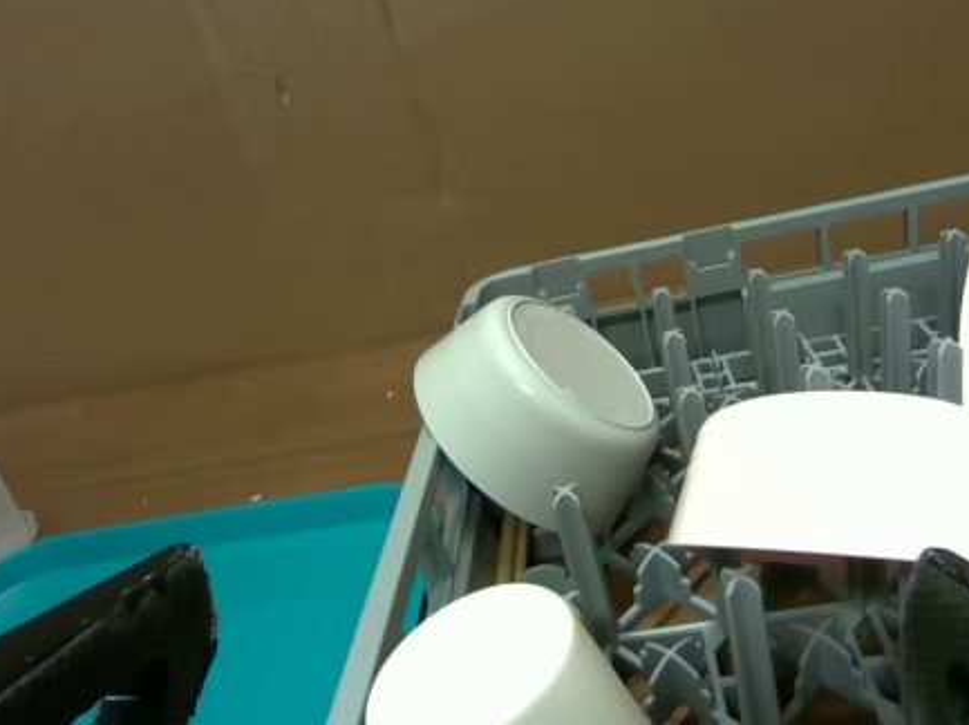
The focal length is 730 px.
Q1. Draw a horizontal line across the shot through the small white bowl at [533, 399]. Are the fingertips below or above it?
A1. below

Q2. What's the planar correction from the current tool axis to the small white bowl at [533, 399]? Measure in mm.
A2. 10 left, then 78 down

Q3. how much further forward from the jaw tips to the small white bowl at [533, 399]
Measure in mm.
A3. 178

